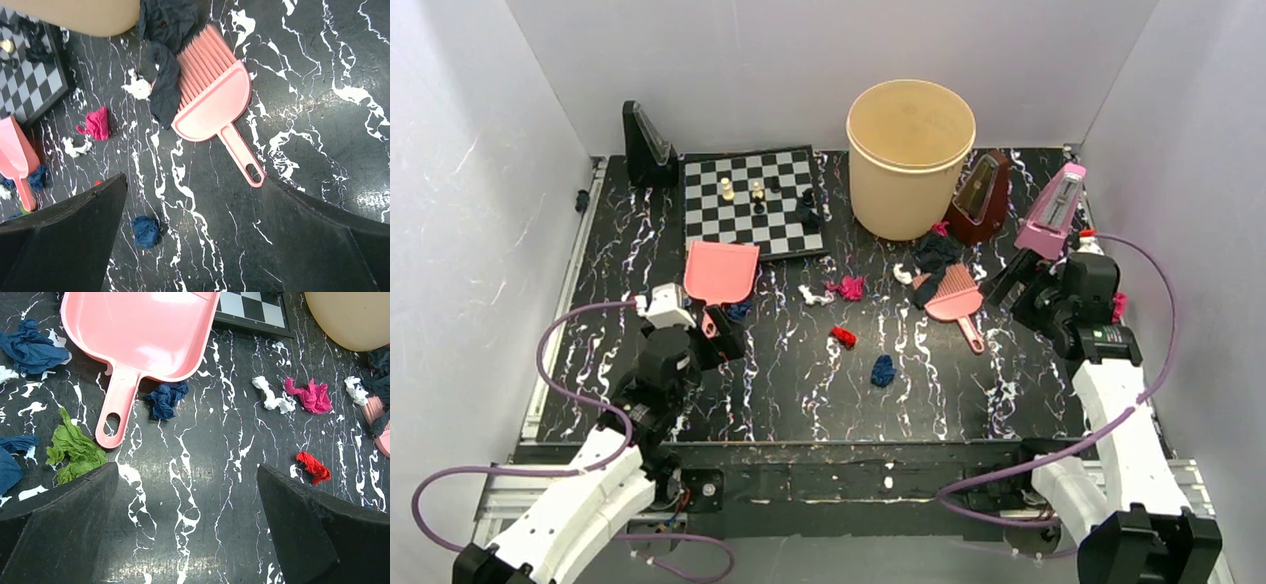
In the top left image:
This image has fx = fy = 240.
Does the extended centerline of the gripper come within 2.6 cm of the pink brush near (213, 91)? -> no
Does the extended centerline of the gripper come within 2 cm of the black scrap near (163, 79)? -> no
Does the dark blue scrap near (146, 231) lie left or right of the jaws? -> left
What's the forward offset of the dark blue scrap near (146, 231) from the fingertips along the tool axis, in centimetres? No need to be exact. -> about 5 cm
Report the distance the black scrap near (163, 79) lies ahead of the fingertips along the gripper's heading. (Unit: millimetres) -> about 169 mm
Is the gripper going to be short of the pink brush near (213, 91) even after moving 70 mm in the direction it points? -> yes
